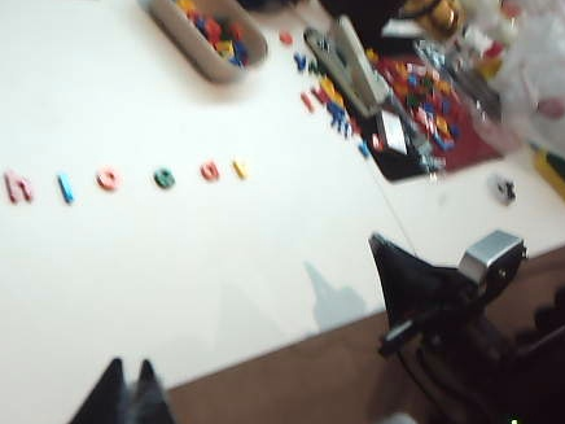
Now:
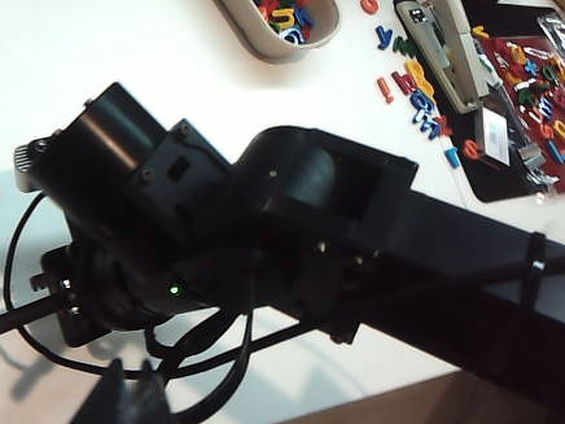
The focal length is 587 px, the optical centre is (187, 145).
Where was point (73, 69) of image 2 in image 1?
[72, 97]
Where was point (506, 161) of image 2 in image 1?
[404, 151]
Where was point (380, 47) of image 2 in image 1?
[299, 69]
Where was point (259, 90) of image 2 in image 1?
[214, 106]
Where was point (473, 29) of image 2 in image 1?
[366, 52]
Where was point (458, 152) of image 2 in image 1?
[367, 146]
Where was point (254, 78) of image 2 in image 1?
[207, 97]
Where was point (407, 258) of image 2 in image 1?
moved
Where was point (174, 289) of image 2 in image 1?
moved
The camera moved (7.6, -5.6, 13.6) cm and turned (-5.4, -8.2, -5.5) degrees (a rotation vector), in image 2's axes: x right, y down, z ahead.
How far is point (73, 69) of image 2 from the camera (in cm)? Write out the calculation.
In image 1: (72, 97)
Lens distortion: small
Corrected for the turn = (72, 97) rotated by (5.4, 8.2, 5.5) degrees = (164, 35)
Shift in x = 164 - 73 = 91 px
Pixels from centre = 164 - 187 = -23 px
Depth = (focal length · move right - pixels from centre · move ahead) / shift = (587 · 7.6 - (-23) · 13.6) / 91 = (4461.2 - (-312.8)) / 91 = 4774 / 91 = 52.5 cm
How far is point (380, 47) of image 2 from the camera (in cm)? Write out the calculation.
In image 1: (299, 69)
Lens distortion: small
Corrected for the turn = (299, 69) rotated by (5.4, 8.2, 5.5) degrees = (402, 24)
Shift in y = 24 - 47 = -23 px
Pixels from centre = 24 - 145 = -121 px
Depth = (focal length · move down - pixels from centre · move ahead) / shift = (587 · (-5.6) - (-121) · 13.6) / (-23) = (-3287.2 - (-1645.6)) / (-23) = -1641.6 / (-23) = 71.4 cm
